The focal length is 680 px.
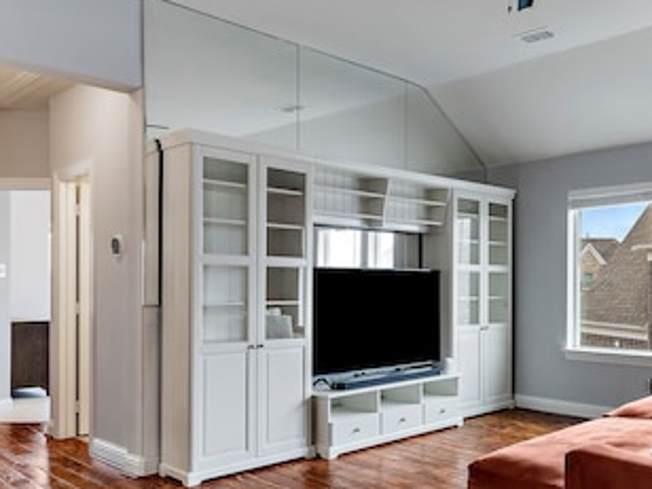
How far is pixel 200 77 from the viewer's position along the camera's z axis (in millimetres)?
4659

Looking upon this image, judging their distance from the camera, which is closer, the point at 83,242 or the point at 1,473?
the point at 1,473

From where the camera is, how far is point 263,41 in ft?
16.2

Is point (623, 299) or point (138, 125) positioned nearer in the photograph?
point (138, 125)

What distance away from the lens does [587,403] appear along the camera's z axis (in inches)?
219

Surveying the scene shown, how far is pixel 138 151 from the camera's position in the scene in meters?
4.56

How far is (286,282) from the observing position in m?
4.70

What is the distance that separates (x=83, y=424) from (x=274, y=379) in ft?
6.33

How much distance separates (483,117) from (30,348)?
551 cm

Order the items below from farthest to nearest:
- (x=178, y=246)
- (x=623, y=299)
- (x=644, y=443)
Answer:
(x=623, y=299), (x=178, y=246), (x=644, y=443)

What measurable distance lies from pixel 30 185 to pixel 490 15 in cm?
412

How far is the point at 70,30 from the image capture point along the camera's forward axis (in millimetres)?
4192

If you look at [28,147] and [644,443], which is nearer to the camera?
[644,443]

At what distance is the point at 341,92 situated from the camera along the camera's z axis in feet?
17.7

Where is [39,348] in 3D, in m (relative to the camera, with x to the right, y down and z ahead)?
(-3.04, 1.16, 8.19)

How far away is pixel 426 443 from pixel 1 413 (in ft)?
13.0

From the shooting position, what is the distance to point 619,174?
5471 millimetres

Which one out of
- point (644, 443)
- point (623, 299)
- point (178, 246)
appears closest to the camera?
point (644, 443)

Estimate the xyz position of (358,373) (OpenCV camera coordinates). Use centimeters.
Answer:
(26, 96, 506)

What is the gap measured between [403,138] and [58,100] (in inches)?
103

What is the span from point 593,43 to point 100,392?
4156 mm

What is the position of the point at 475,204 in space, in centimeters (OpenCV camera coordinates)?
(134, -36, 597)

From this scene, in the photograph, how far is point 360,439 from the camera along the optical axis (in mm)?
4749
